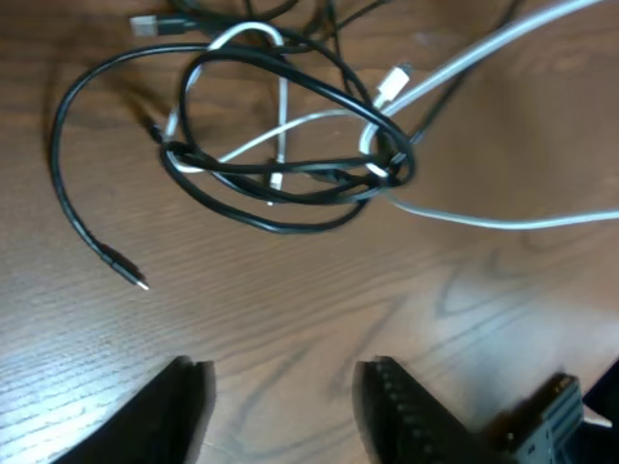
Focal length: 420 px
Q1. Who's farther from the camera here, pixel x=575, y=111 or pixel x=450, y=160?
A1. pixel x=575, y=111

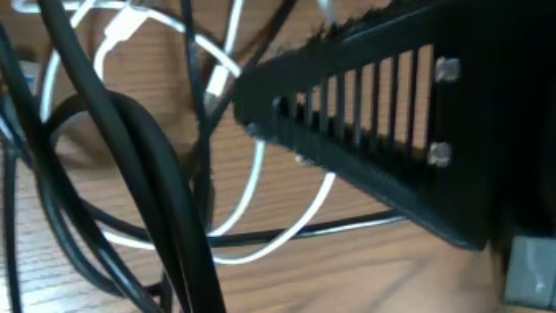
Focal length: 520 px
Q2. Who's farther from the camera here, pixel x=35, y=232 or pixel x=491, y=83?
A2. pixel x=35, y=232

